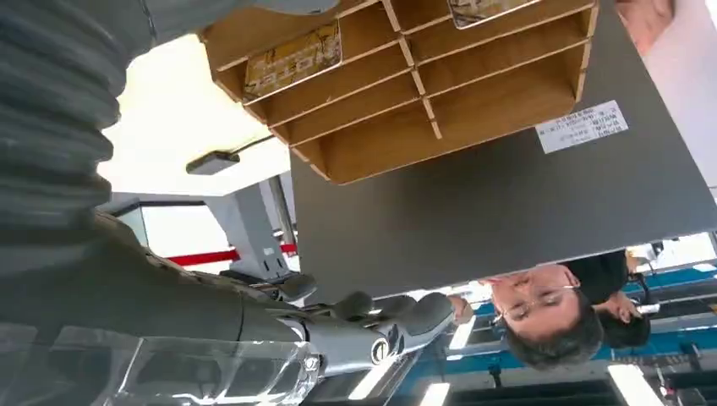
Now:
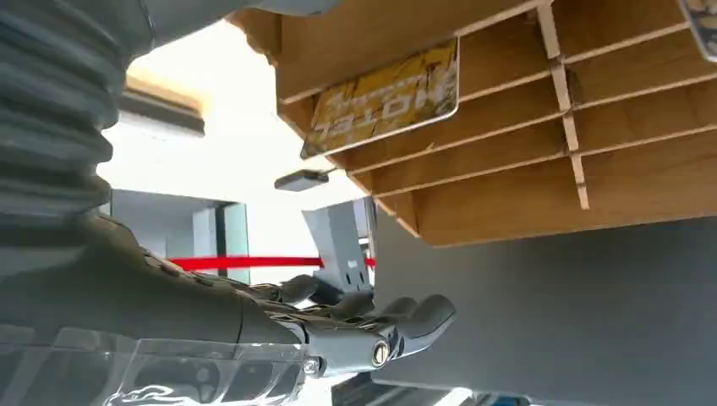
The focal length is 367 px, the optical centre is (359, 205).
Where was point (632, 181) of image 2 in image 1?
[466, 116]
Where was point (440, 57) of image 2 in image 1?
[328, 32]
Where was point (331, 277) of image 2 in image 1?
[250, 266]
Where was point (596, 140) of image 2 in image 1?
[435, 87]
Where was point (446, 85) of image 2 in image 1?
[334, 48]
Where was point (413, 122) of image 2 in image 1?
[317, 71]
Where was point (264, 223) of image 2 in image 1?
[164, 229]
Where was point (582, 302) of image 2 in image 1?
[450, 212]
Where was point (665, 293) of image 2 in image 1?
[498, 195]
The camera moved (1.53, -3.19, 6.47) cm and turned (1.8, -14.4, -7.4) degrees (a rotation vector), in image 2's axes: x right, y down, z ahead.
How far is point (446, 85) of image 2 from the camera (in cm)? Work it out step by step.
Match in image 1: (334, 48)
Lens distortion: small
Corrected for the turn = (334, 48) rotated by (-1.8, 14.4, 7.4) degrees = (447, 62)
Disparity in y = 62 - 85 = -23 px
Pixels from centre = 62 - 205 = -143 px
Depth = (focal length * move down - pixels from centre * move ahead) / disparity = (367 * (-3.19) - (-143) * 6.47) / (-23) = (-1170.73 - (-925.21)) / (-23) = -245.52 / (-23) = 10.7 cm
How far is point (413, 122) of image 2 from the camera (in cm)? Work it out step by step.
Match in image 1: (317, 71)
Lens distortion: small
Corrected for the turn = (317, 71) rotated by (-1.8, 14.4, 7.4) degrees = (426, 85)
Disparity in y = 85 - 122 = -37 px
Pixels from centre = 85 - 205 = -120 px
Depth = (focal length * move down - pixels from centre * move ahead) / disparity = (367 * (-3.19) - (-120) * 6.47) / (-37) = (-1170.73 - (-776.4)) / (-37) = -394.33 / (-37) = 10.7 cm
